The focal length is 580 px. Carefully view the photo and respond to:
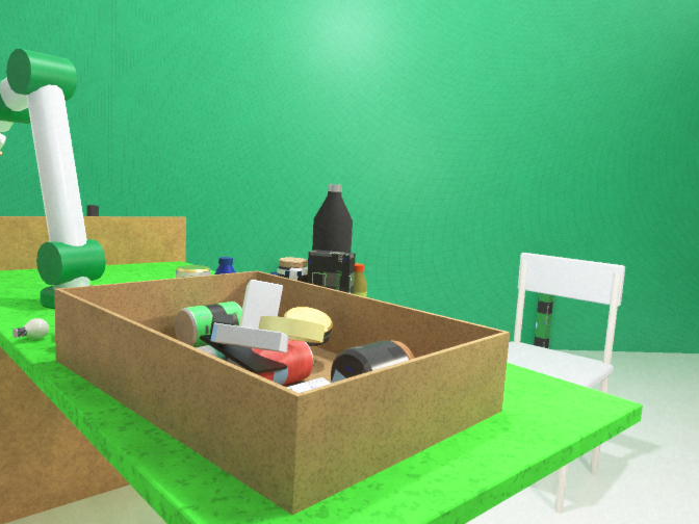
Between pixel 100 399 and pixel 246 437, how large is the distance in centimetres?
32.0

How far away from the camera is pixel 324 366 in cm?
100.5

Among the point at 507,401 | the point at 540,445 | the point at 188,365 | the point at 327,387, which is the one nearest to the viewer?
the point at 327,387

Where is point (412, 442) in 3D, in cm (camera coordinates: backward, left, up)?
(-69.3, -7.5, -21.6)

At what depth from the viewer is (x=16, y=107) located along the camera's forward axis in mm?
1409

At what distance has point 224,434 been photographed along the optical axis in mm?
640

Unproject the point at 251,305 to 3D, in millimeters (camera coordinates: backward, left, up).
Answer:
(-955, 160, -70)

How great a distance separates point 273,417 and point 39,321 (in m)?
0.697

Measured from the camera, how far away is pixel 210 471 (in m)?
0.642

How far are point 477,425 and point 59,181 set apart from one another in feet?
3.481

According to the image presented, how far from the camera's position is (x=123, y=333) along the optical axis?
0.797m

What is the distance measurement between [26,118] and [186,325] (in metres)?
0.793

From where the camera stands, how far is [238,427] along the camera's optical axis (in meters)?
0.620

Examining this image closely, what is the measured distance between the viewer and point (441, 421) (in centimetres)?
73.4

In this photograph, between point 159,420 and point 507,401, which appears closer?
point 159,420

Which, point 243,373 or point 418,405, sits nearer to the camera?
point 243,373

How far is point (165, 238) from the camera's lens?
6.709 ft

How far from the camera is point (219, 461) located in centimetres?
64.9

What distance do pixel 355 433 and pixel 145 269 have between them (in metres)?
1.433

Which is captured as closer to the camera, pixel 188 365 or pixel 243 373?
pixel 243 373

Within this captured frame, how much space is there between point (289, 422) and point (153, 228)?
159.7 centimetres

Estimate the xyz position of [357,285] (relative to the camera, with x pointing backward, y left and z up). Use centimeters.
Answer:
(-124.6, -1.7, -5.0)

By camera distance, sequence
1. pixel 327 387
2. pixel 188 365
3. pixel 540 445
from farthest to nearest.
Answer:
1. pixel 540 445
2. pixel 188 365
3. pixel 327 387
